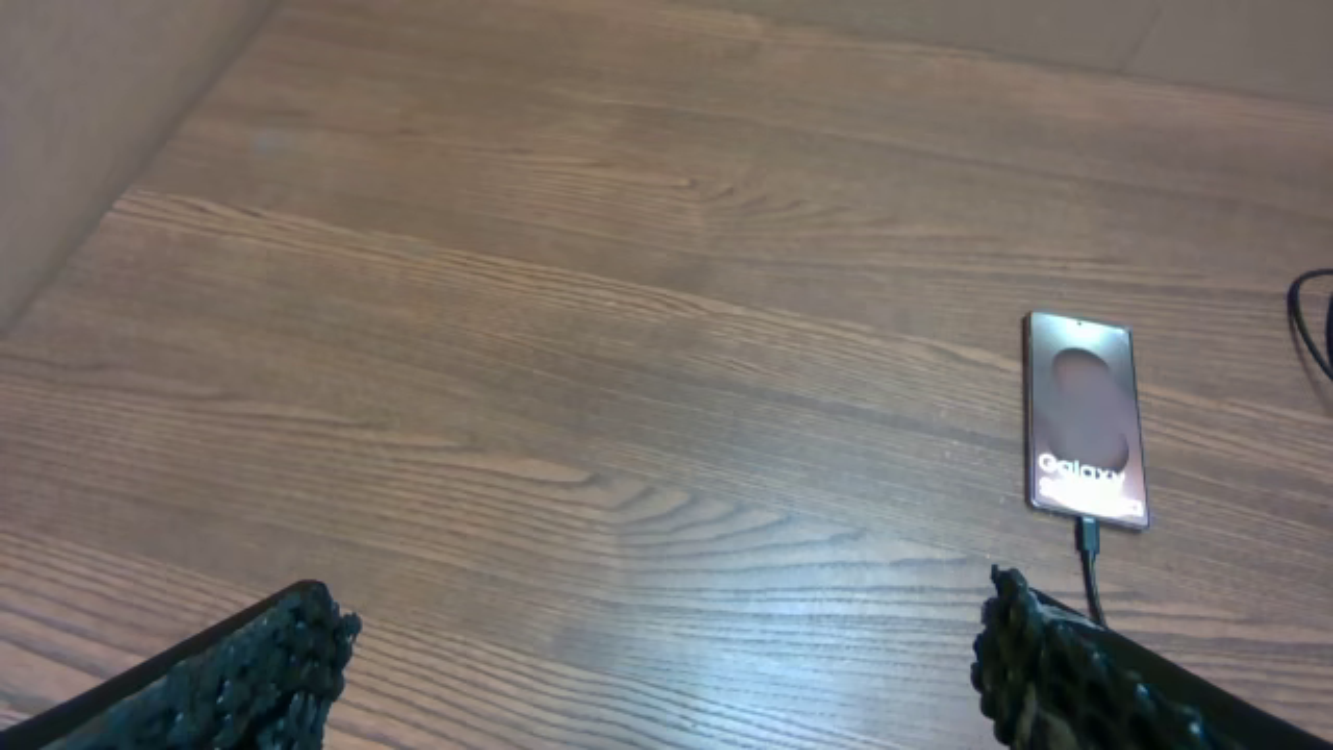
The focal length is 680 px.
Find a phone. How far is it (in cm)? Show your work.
Position in the image: (1086, 434)
Endpoints: (1028, 421), (1138, 418)
Size in pixels = √((1138 - 1028)² + (421 - 418)²) = 110 px
Real size ≈ 8.2 cm
Depth = focal length × real size / size in pixels = 680 × 8.2 / 110 = 50.7 cm
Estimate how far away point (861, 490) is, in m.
0.458
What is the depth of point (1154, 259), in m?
0.568
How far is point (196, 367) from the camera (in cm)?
49.0
